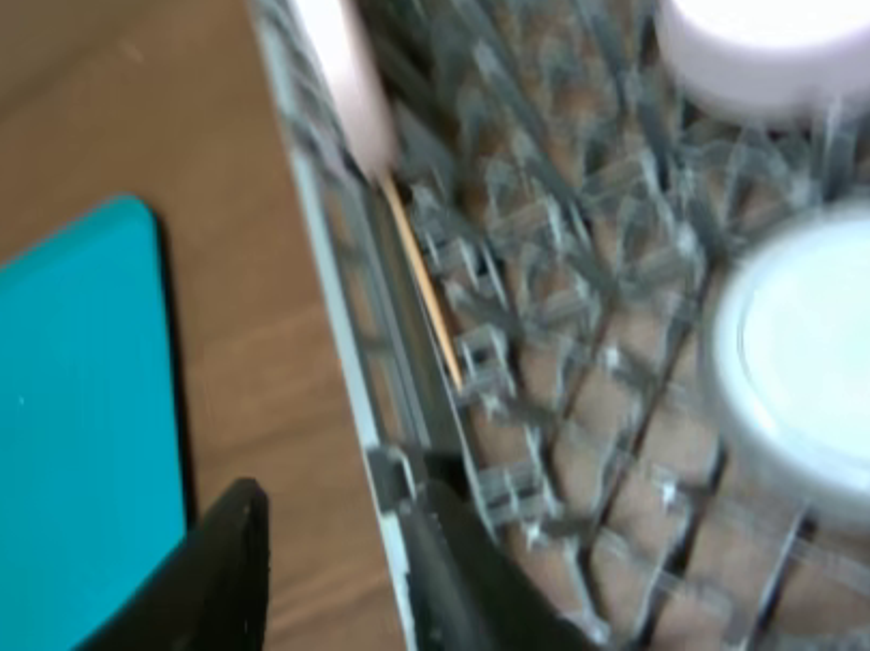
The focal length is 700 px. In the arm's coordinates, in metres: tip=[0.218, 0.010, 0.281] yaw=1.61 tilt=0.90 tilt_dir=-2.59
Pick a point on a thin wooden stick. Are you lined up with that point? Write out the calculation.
Thin wooden stick: at (419, 267)
Going straight down, the gripper lands at: (654, 504)
Offset right in the image: about -0.109 m
Offset up in the image: about 0.129 m
Image right, in the arm's axes = (cos(yaw), sin(yaw)) = (cos(1.61), sin(1.61)) = (-0.039, 0.999)
Image up, in the arm's axes = (-sin(yaw), cos(yaw)) = (-0.999, -0.039)
Move = offset right * image right + offset up * image up = -0.109 * (-0.039, 0.999) + 0.129 * (-0.999, -0.039) = (-0.125, -0.114) m
Target = tip + move = (0.218, 0.010) + (-0.125, -0.114) = (0.093, -0.104) m
Distance to move = sqrt((-0.125)^2 + (-0.114)^2) = 0.169 m
Lined up (within 0.02 m)? 0.169 >= 0.02, so no
